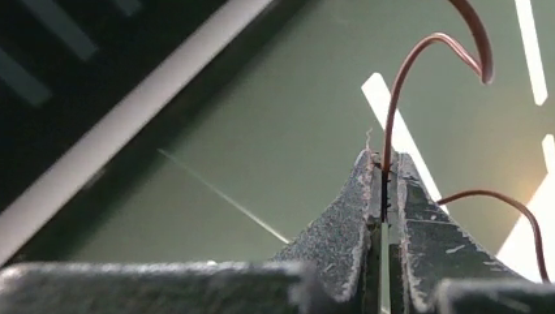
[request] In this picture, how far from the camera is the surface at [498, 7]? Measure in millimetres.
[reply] About 1233 mm from the camera.
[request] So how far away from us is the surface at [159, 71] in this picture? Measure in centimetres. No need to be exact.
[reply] 154 cm from the camera.
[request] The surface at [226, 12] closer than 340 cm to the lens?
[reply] Yes.
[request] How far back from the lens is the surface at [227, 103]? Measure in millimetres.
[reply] Depth: 1434 mm.
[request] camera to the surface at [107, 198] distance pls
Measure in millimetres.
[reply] Depth: 1414 mm.
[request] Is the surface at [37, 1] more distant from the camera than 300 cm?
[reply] No.
